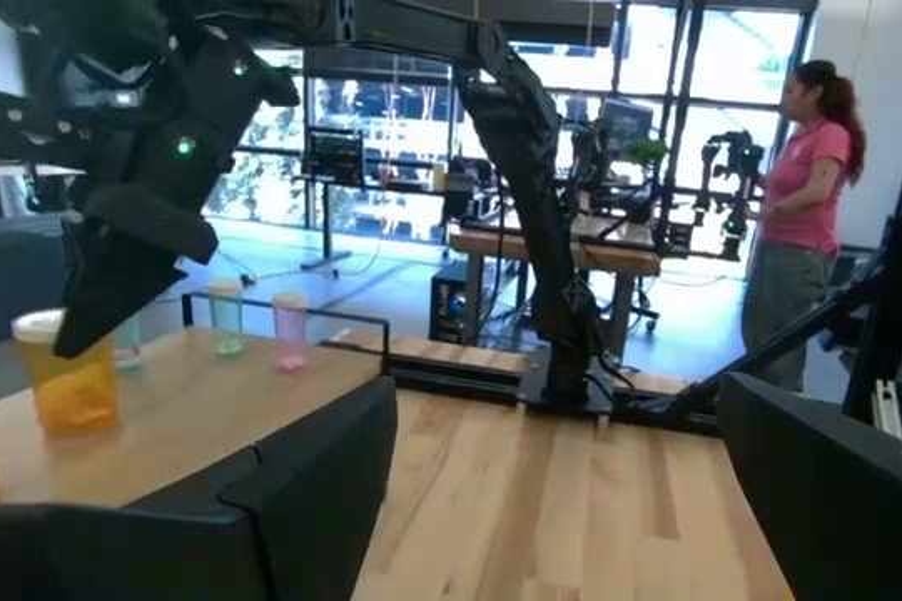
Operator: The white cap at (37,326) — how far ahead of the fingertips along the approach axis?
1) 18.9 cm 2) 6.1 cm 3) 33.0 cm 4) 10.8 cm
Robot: 1)
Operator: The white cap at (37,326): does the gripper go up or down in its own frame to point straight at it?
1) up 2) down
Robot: 2)
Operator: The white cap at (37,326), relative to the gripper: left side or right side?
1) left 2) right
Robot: 1)
